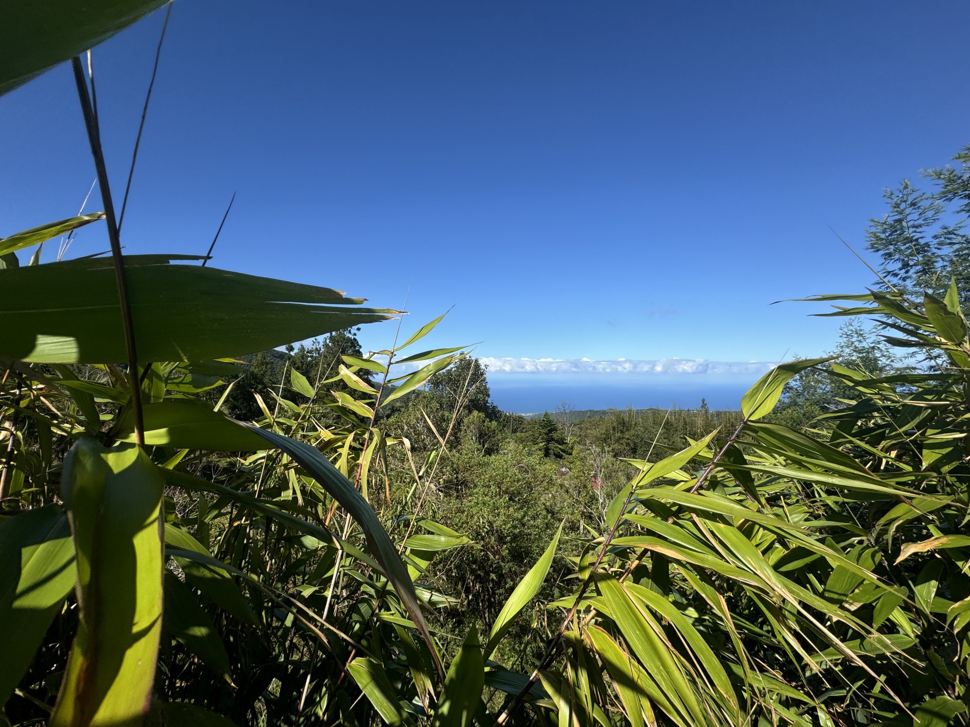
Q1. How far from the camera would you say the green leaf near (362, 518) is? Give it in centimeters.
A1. That's 32.3 centimeters.

